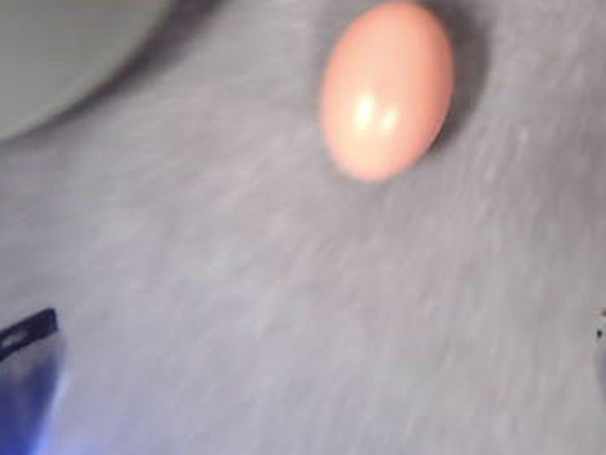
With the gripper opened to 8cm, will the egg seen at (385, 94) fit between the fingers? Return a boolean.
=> true
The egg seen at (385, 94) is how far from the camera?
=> 24.7cm
